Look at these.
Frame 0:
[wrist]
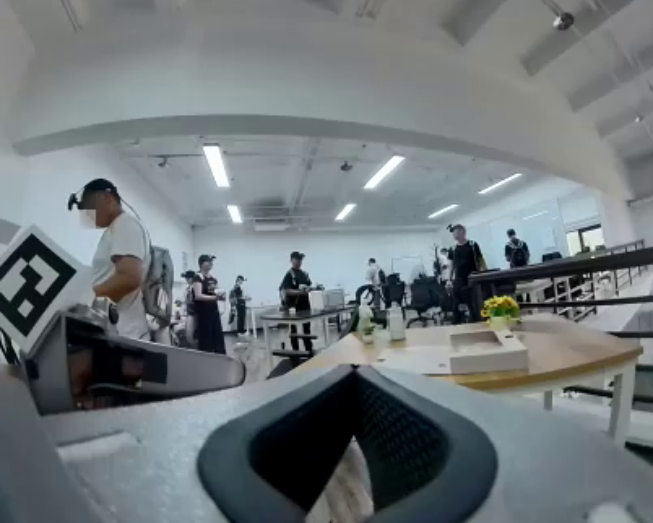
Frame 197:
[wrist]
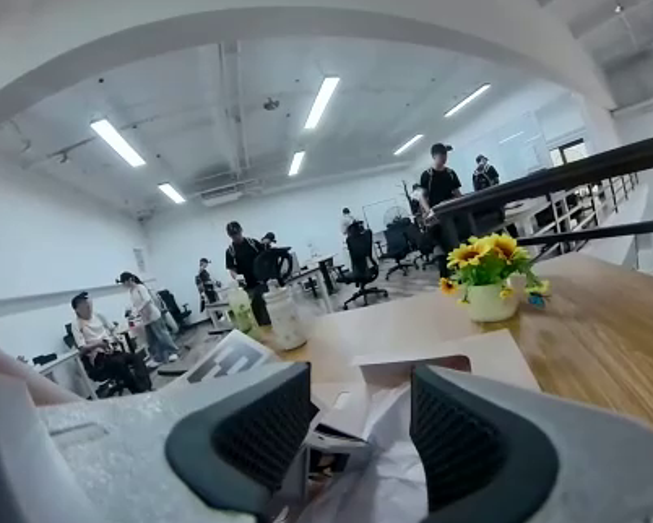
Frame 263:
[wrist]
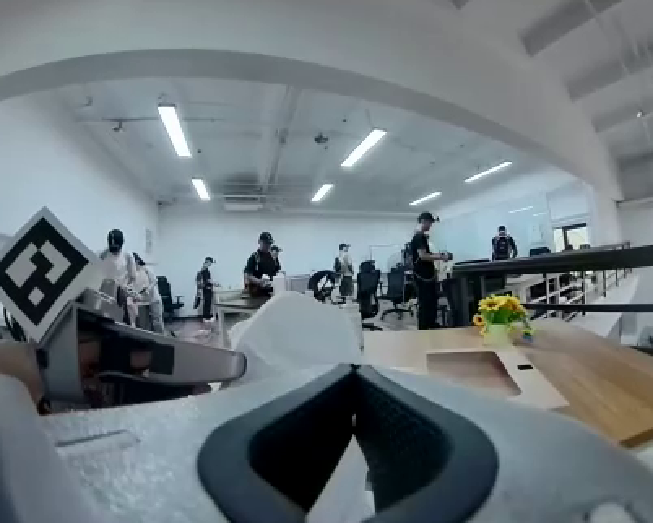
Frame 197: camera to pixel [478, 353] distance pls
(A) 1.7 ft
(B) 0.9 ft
(B) 0.9 ft
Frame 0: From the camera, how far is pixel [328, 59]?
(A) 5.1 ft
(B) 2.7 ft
(A) 5.1 ft
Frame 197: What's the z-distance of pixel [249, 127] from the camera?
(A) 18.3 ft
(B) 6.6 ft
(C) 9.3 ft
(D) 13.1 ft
(D) 13.1 ft
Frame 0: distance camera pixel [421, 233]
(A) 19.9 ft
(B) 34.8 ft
(A) 19.9 ft
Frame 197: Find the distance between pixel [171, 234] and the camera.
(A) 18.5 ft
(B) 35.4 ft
(A) 18.5 ft
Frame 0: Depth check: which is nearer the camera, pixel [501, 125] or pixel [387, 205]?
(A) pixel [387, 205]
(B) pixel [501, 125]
(B) pixel [501, 125]
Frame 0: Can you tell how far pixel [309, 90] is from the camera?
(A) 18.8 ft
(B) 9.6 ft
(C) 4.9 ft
(C) 4.9 ft
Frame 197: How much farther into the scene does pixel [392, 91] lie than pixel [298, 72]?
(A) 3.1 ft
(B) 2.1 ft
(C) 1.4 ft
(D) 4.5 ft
(A) 3.1 ft
